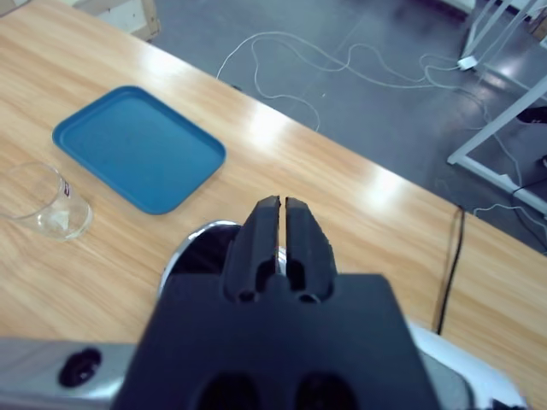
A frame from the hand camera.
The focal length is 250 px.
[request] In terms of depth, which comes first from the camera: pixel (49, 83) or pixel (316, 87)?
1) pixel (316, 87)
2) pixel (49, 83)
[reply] 2
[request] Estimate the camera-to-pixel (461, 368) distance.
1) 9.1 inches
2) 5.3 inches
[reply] 2
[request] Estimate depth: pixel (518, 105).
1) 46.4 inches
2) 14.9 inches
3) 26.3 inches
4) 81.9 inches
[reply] 1
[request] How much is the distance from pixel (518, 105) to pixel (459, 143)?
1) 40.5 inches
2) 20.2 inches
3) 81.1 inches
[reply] 2
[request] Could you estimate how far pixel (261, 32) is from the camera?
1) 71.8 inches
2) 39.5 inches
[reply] 1
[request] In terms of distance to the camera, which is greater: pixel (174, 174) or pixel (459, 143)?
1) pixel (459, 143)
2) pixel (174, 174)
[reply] 1
